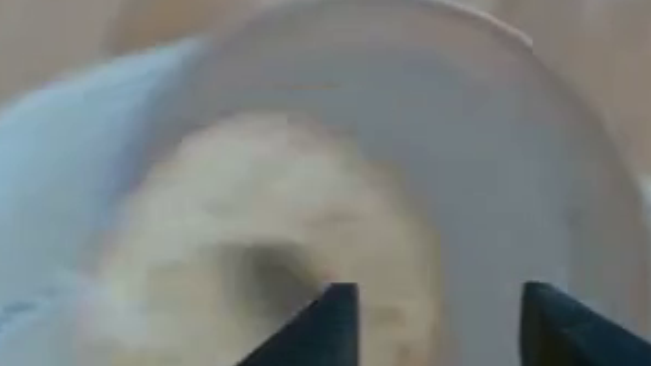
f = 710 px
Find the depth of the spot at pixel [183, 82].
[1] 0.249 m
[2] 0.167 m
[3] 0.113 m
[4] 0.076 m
1
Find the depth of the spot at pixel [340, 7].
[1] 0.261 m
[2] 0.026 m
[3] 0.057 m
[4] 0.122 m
1
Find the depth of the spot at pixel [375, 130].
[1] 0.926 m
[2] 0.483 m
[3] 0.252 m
3
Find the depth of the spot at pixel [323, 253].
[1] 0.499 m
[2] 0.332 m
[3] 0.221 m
3
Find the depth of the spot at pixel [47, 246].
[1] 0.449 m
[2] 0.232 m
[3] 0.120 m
2
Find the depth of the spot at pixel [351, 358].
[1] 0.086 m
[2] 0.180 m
1
